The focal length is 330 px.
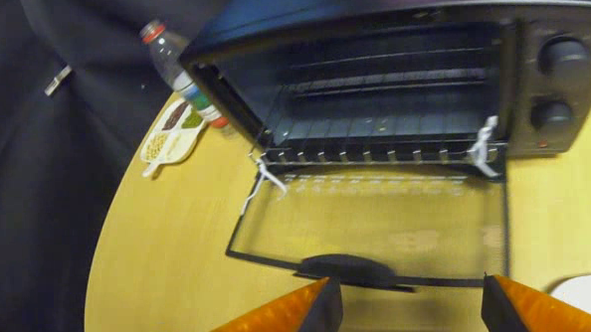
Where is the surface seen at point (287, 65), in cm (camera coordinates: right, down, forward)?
(-1.7, -14.4, 39.8)

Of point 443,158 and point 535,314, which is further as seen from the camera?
point 443,158

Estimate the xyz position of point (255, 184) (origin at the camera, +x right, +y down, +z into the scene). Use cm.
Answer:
(-4.6, 2.3, 36.0)

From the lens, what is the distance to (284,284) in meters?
0.313

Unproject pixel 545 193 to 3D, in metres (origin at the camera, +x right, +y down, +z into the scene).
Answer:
(0.229, 0.033, 0.238)

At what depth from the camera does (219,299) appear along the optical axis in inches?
13.40

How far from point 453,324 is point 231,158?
1.179 feet

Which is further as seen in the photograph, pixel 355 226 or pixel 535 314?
pixel 355 226

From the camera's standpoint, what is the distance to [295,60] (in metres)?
0.405

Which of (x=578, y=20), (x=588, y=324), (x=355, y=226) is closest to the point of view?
(x=588, y=324)

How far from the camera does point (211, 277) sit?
36.2cm

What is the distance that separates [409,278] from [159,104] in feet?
2.709

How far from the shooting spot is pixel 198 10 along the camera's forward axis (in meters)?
0.674

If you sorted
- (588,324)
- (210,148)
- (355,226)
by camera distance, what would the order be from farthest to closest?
(210,148) → (355,226) → (588,324)

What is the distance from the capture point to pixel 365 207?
1.047 feet

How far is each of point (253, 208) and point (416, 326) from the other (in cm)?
23.3

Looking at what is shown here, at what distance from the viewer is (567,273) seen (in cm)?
18.9

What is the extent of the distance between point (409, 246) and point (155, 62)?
38.1 cm

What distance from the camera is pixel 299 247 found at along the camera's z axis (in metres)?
0.328

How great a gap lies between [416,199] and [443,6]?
0.683 ft

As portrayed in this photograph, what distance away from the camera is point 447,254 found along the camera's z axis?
9.99 inches

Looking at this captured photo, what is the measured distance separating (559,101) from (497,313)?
186mm

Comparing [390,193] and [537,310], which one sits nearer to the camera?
[537,310]
